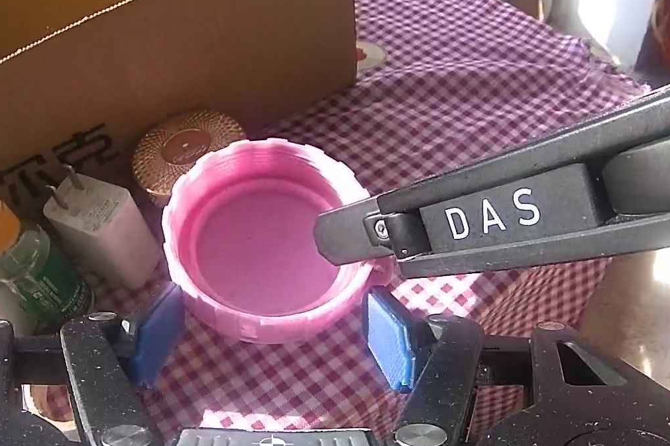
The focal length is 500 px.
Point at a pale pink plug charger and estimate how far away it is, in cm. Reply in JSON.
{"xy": [107, 231], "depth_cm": 20.1}
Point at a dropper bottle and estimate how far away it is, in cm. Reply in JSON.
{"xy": [21, 251], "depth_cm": 18.3}
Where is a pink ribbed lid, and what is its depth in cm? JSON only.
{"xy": [260, 251], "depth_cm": 16.3}
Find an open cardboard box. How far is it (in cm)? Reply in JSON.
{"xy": [140, 39], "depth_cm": 21.4}
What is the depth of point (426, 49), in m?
0.325
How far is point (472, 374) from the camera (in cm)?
7.6
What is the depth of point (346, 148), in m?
0.271
